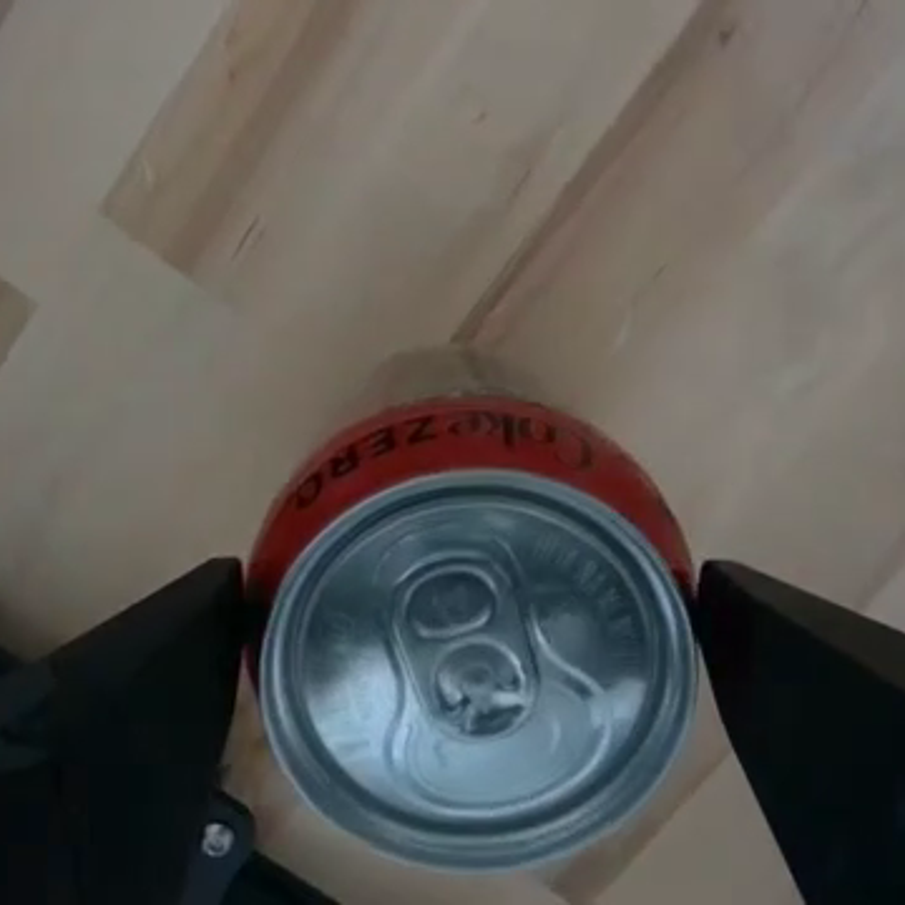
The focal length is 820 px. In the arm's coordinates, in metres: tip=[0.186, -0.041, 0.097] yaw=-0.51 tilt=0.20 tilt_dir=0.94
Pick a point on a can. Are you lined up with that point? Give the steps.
Can: pixel (473, 576)
Going straight down, the gripper lands at: (490, 602)
Offset right in the image ≈ -0.003 m
Offset up in the image ≈ 0.006 m
Image right, in the arm's axes = (cos(yaw), sin(yaw)) = (cos(-0.51), sin(-0.51)) = (0.873, -0.488)
Image up, in the arm's axes = (-sin(yaw), cos(yaw)) = (0.488, 0.873)
Move = offset right * image right + offset up * image up = -0.003 * (0.873, -0.488) + 0.006 * (0.488, 0.873) = (0.000, 0.007) m
Goal = tip + move = (0.186, -0.041) + (0.000, 0.007) = (0.186, -0.034) m
Distance to move = sqrt(0.000^2 + 0.007^2) = 0.007 m
Lined up (within 0.02 m)? 0.007 < 0.02, so yes
